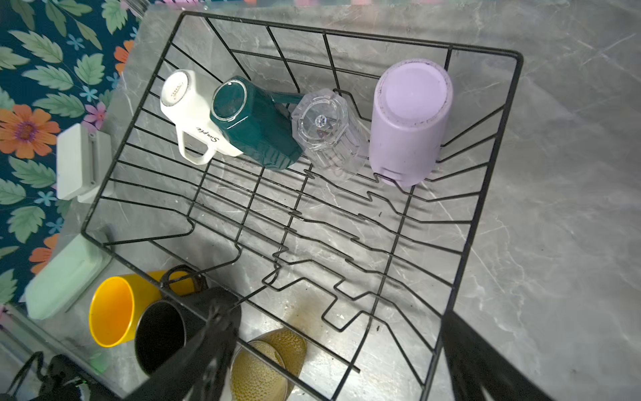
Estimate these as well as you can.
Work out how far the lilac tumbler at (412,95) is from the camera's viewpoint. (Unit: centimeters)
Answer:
Its depth is about 17.6 cm.
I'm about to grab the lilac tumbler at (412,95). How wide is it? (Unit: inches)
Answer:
That'd be about 2.3 in.
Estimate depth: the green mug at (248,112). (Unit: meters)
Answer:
Close to 0.238 m.
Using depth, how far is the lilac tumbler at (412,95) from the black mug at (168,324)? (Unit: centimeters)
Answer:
I'd say 39.9 cm.
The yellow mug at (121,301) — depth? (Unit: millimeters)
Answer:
324 mm.
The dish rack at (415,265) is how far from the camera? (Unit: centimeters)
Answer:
It's about 28.9 cm away.
